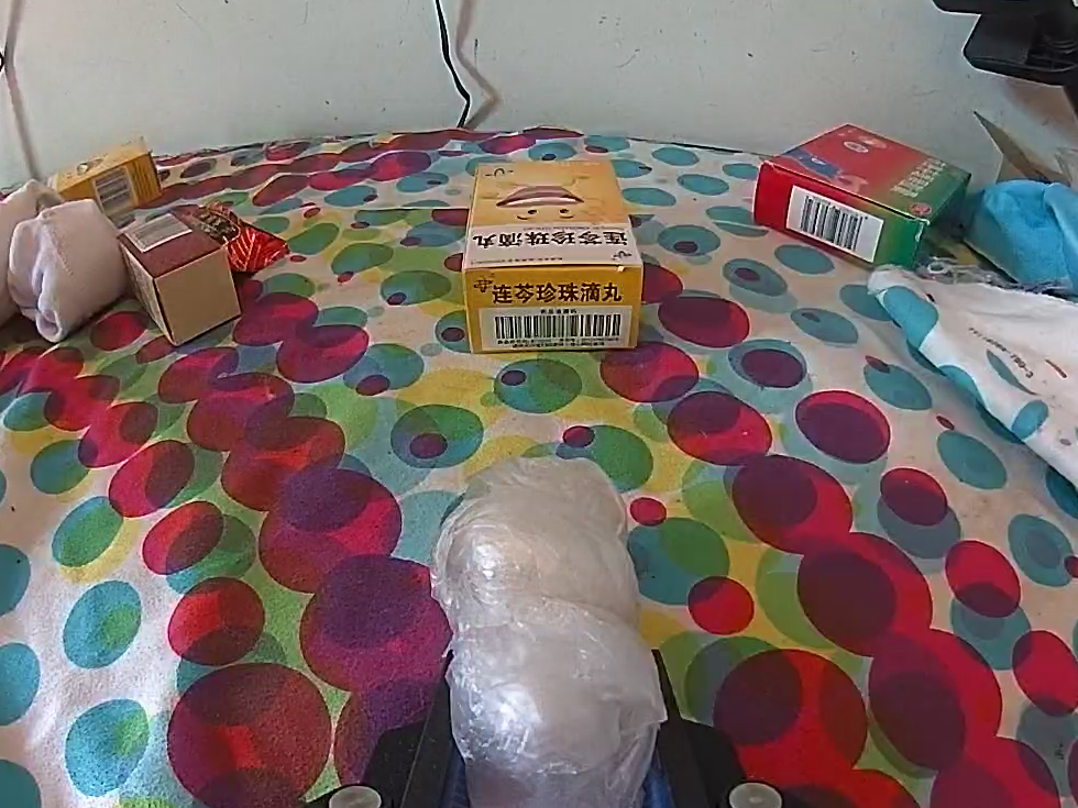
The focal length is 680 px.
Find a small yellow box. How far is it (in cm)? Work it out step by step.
Location: (550, 261)
Edge pixels: (463, 257), (639, 253)
Size in the image = √((639 - 463)² + (257 - 253)²) = 176 px
Physical size ≈ 5.0 cm
Depth = focal length × physical size / size in the image = 680 × 5.0 / 176 = 19.3 cm
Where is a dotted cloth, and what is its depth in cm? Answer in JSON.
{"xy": [116, 588], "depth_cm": 14.3}
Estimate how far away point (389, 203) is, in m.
0.275
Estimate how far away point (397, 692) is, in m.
0.129
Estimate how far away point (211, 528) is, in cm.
15.6
